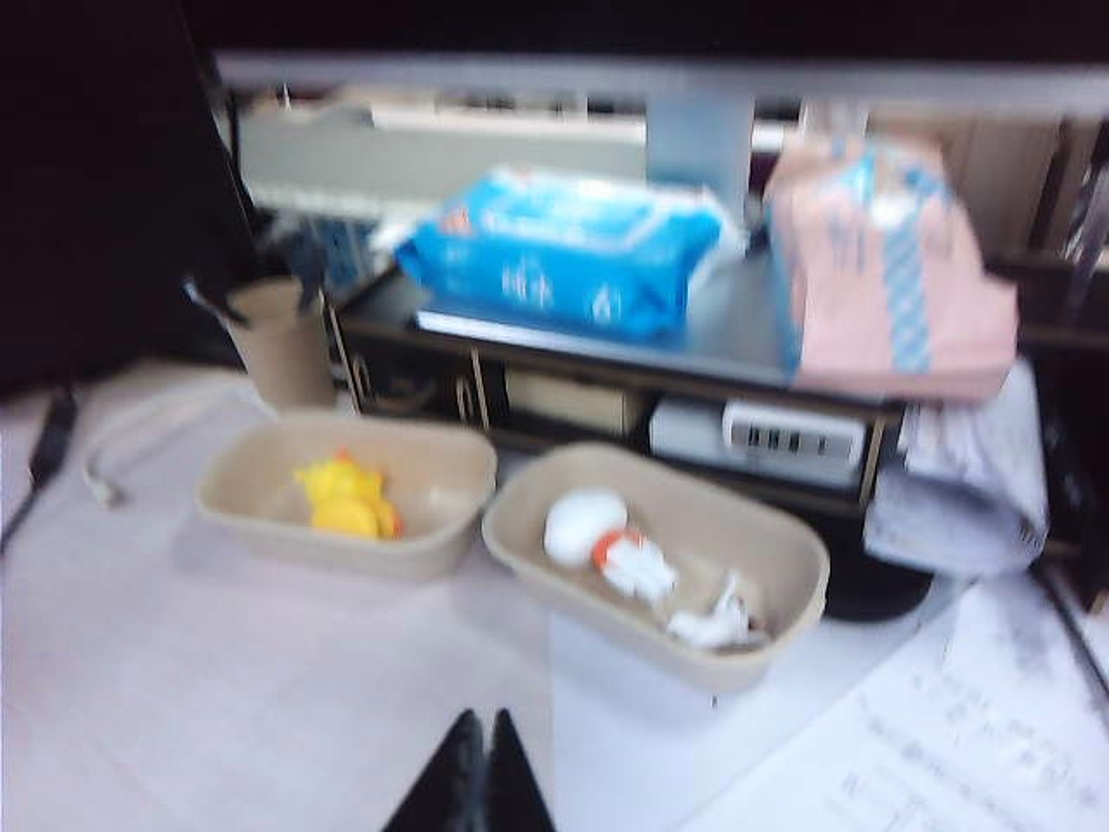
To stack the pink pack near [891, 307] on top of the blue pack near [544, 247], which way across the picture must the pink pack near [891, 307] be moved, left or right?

left

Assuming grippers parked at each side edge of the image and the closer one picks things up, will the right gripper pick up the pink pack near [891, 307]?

yes

